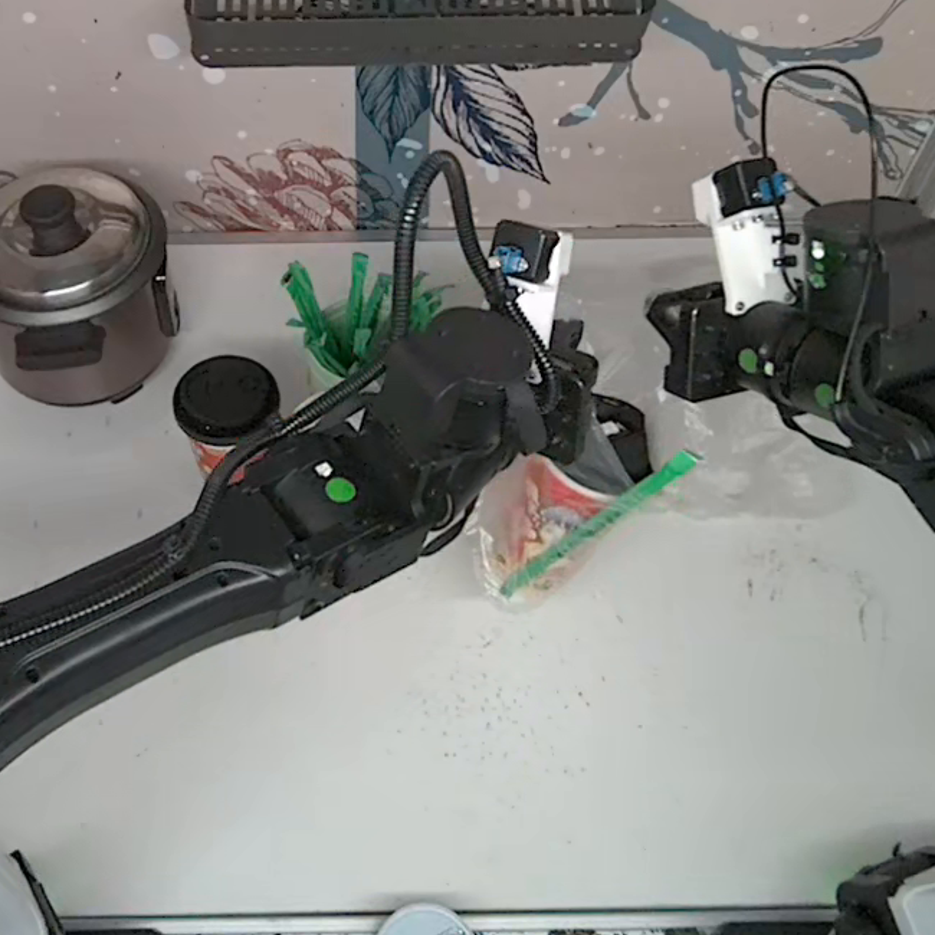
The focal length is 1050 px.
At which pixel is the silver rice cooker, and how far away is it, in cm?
(65, 286), 93.8 cm
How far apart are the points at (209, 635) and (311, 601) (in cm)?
5.6
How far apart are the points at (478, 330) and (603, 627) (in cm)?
49.1
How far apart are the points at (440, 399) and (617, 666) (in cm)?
52.2
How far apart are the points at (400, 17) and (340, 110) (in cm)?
13.4
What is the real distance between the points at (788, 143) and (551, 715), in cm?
70.7
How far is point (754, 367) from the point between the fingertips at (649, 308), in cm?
13.0
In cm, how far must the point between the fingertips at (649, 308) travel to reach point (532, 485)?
15.5
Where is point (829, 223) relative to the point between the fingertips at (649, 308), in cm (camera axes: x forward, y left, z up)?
-19.5, -4.0, 4.2
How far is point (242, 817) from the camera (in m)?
0.846
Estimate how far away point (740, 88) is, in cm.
113.9
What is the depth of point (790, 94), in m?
1.148
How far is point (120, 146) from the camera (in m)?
1.191
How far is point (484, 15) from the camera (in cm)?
107.2
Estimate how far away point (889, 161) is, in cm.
121.2
